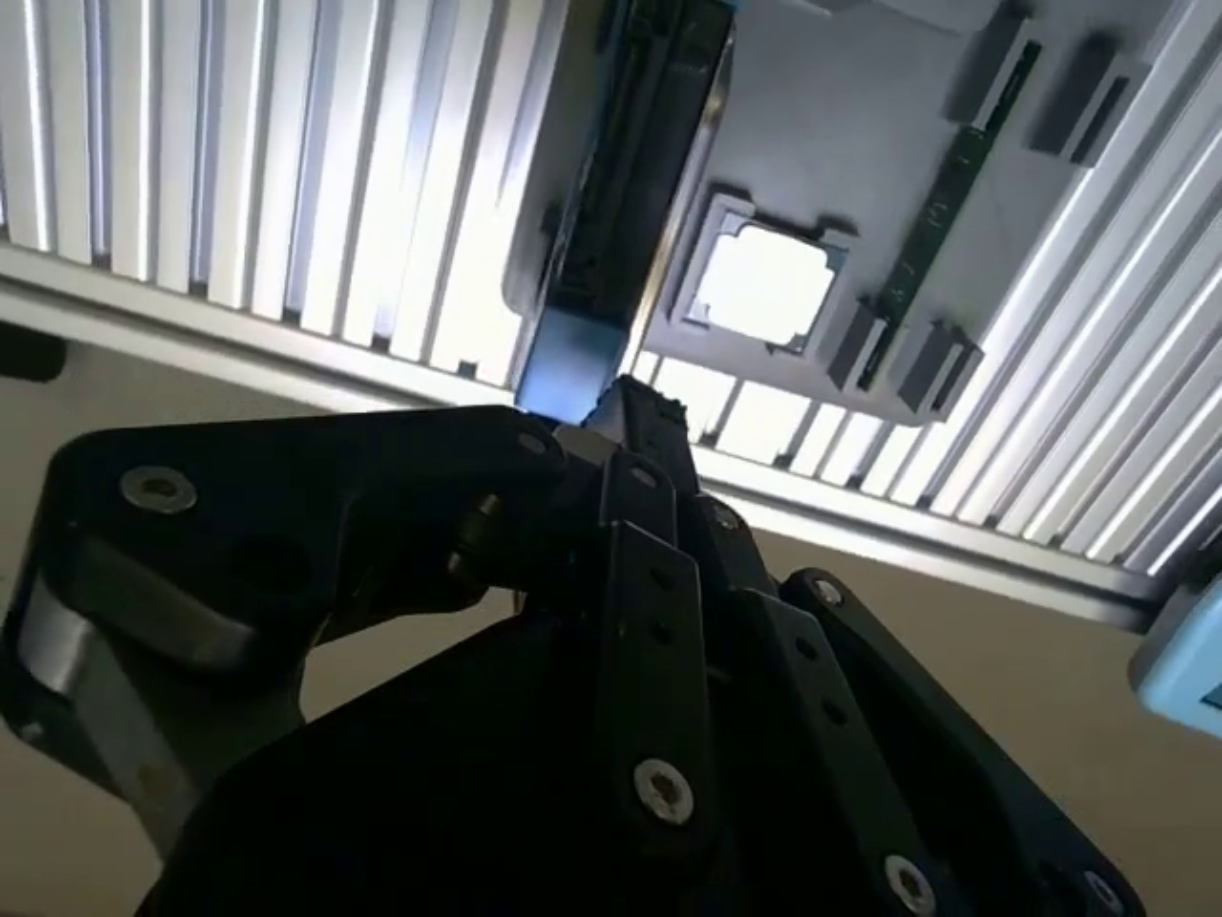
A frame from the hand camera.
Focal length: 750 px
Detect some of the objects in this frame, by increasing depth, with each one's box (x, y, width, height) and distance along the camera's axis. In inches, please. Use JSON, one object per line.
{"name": "black plastic object", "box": [0, 380, 1144, 537], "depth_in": 2.7}
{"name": "ribbed aluminum plate", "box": [0, 0, 1222, 627], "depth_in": 12.2}
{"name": "light blue plastic object", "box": [1128, 577, 94, 160], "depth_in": 15.3}

